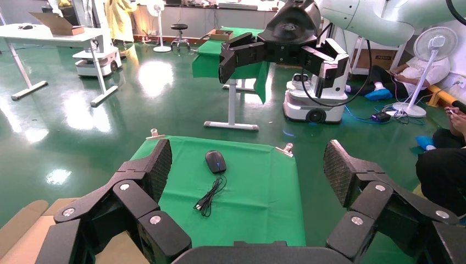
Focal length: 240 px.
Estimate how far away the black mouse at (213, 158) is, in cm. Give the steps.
True size ≈ 8.8 cm
Edge pixels: (210, 150), (220, 173)
Size in the image = sqrt((220 - 210)^2 + (173 - 150)^2) = 25 px
Depth = focal length * true size / size in the image = 240 * 8.8 / 25 = 84.5 cm
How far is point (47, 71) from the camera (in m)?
3.56
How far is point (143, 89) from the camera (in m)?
3.14
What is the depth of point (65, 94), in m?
2.98
